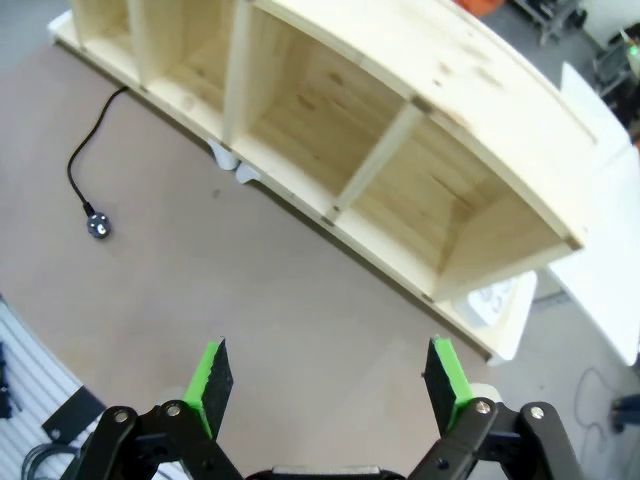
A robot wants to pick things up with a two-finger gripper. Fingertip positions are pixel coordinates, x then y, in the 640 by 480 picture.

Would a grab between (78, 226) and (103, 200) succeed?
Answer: Yes

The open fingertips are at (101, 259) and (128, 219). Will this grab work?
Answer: No

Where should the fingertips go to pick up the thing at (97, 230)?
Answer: [[87, 239], [108, 212]]

